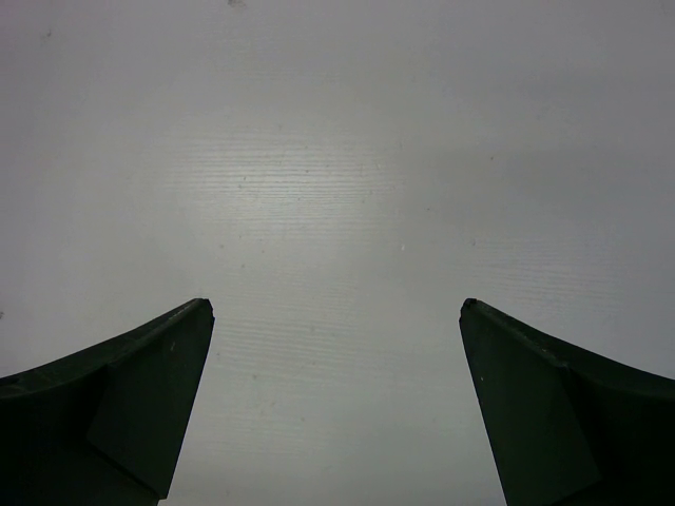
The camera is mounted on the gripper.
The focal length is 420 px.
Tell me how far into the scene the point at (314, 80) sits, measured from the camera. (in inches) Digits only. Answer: 13.8
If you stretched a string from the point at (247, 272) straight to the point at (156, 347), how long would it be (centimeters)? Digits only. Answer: 23.3
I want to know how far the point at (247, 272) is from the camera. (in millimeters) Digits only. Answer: 337
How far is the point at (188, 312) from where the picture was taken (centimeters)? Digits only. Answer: 12.9
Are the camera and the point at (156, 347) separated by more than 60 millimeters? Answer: Yes
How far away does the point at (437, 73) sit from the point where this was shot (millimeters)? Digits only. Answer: 335
